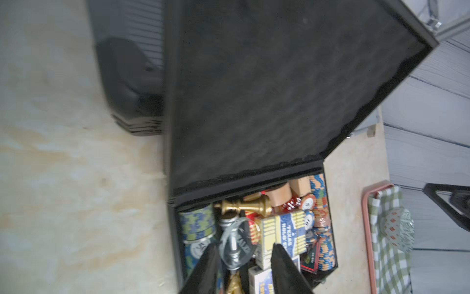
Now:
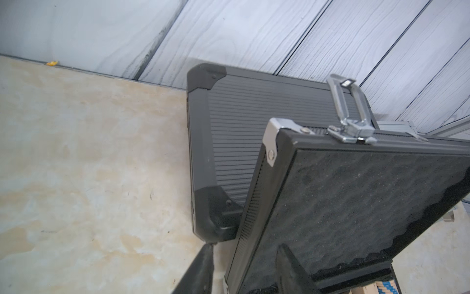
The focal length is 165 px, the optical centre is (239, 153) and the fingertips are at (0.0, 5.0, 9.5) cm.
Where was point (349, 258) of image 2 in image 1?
[291, 157]
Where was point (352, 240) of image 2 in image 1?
[294, 136]
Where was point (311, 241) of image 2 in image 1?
[253, 125]
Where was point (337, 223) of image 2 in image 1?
[279, 104]
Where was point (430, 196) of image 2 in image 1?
[364, 94]
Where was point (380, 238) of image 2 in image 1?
[318, 139]
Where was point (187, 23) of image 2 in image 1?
out of view
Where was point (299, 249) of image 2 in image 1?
[241, 135]
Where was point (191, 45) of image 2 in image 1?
out of view
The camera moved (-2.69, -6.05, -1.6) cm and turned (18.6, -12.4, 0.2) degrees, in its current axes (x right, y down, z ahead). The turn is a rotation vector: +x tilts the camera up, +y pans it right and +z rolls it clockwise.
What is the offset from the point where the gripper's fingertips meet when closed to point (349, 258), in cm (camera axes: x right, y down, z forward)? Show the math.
Match in image 1: (291, 157)
Lens distortion: small, but non-square pixels can throw off triangulation
Depth by eye ~ 22.7 cm
Right of the camera ~ 15.3 cm
Down from the camera ~ 13.6 cm
From the fingertips = (right, down, depth) - fingertips = (15.3, 13.6, 22.7) - (0.0, 5.0, 9.5) = (15.3, 8.6, 13.2) cm
Is that point where the fingertips would close? no
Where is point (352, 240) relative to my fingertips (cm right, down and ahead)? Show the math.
Match in image 1: (294, 136)
Lens distortion: small, but non-square pixels can throw off triangulation
Depth by eye ~ 19.3 cm
Right of the camera ~ 13.3 cm
Down from the camera ~ 9.5 cm
From the fingertips = (right, down, depth) - fingertips = (13.3, 9.5, 19.3) - (0.0, 5.0, 9.5) = (13.3, 4.5, 9.8) cm
Is that point where the fingertips would close? no
